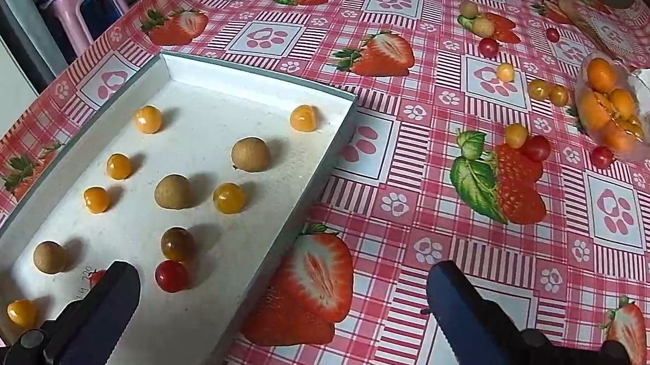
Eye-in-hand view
[request] If you slide a card upward over the picture from the bottom, which of the tan round fruit near (251, 155) or the red cherry tomato near (171, 275) disappears later?
Options: the tan round fruit | the red cherry tomato
[reply] the tan round fruit
[request] Sliding a ruler held flat across the picture from its bottom edge upward, which of the tan round fruit near (251, 155) or the red cherry tomato near (171, 275) does the ruler reach first?
Options: the red cherry tomato | the tan round fruit
[reply] the red cherry tomato
[request] Where would the red cherry tomato near (171, 275) land, bottom or top, once the image is given a quarter-turn counterclockwise?
Options: top | bottom
[reply] bottom
